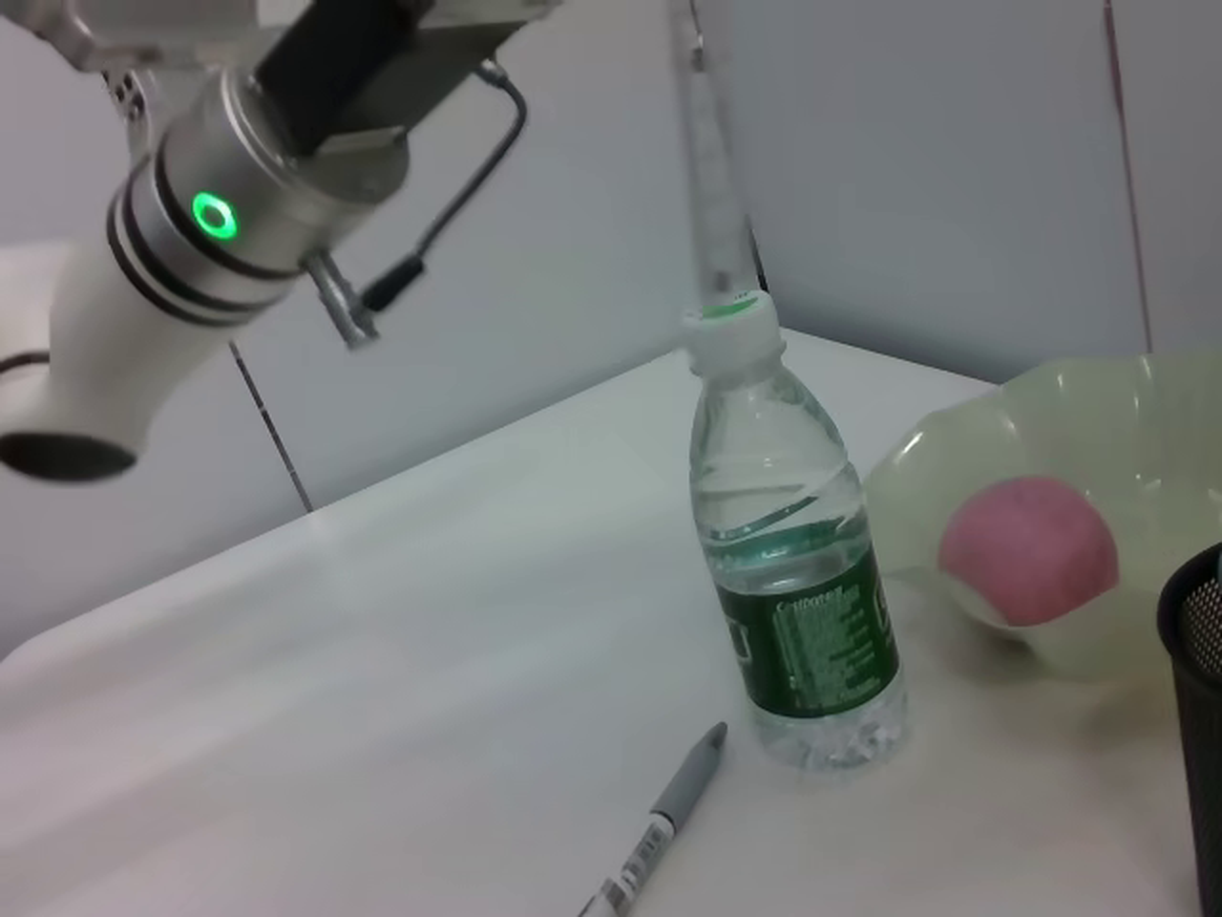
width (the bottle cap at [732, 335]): 22 mm
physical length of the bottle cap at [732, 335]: 31 mm
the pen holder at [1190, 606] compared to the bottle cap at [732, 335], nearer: the pen holder
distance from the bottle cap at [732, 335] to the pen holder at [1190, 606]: 154 mm
